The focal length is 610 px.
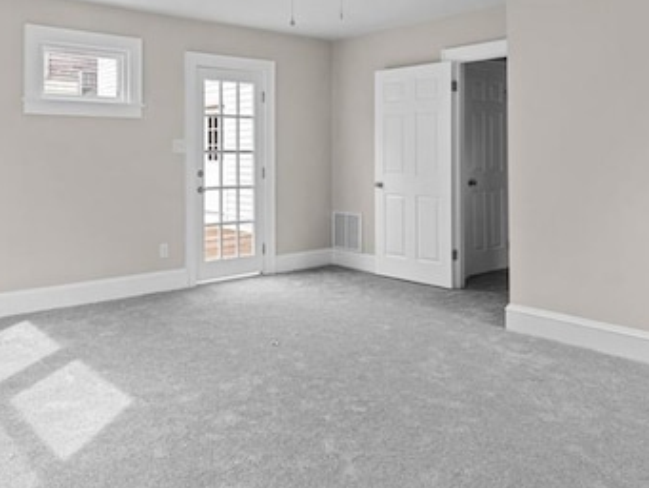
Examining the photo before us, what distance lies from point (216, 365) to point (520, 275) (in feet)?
7.40

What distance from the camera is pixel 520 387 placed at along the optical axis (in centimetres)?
347

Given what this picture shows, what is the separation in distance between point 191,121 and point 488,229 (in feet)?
11.0

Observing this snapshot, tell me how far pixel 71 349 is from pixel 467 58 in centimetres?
417

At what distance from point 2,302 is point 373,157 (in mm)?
3869

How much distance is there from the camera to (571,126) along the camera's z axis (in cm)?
423

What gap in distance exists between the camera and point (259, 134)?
20.2ft

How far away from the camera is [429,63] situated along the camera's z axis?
5884mm

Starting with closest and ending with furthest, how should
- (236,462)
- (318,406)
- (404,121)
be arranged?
1. (236,462)
2. (318,406)
3. (404,121)

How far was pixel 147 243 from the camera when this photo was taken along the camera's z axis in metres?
5.25

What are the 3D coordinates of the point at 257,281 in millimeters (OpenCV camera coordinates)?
(-665, 357, 5956)

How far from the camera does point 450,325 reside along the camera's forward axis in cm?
468

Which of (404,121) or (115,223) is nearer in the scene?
(115,223)

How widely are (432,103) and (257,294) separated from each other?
2418 mm

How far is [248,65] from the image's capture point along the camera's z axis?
5890mm

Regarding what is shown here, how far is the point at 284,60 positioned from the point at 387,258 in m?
2.30

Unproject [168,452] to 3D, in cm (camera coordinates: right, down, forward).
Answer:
(-64, 84, 248)

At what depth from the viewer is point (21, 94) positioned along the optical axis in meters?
4.28

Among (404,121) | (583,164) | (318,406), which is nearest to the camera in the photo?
(318,406)

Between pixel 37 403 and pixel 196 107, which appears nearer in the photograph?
pixel 37 403

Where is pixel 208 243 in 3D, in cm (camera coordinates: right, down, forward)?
(-113, -1, 579)

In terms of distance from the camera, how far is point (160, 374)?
3.34 metres

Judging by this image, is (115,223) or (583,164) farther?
(115,223)
